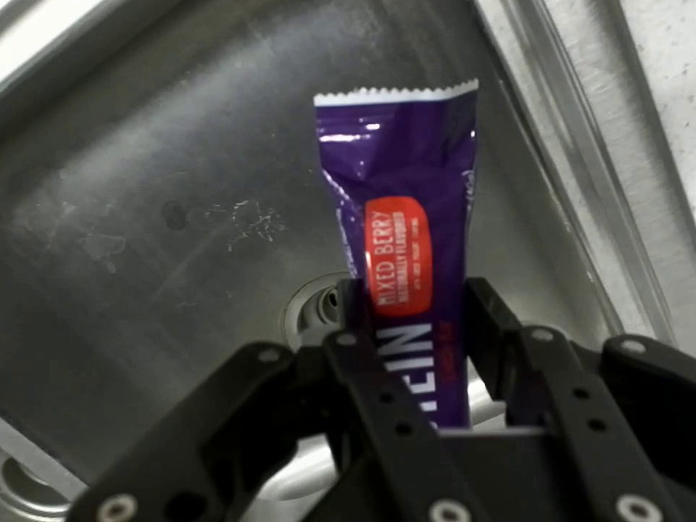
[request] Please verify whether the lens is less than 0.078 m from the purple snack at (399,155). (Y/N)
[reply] N
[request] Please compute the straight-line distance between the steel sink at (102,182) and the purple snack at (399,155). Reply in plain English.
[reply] Between the steel sink at (102,182) and the purple snack at (399,155), the distance is 0.315 m.
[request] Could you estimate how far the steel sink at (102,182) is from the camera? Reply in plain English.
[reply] The depth at the steel sink at (102,182) is 0.385 m.
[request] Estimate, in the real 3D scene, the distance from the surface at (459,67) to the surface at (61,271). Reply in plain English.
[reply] A straight line from the surface at (459,67) to the surface at (61,271) would be 0.340 m long.
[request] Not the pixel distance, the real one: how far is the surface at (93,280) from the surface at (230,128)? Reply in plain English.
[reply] The direct distance between the surface at (93,280) and the surface at (230,128) works out to 0.175 m.
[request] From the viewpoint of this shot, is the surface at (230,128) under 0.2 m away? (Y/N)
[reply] N
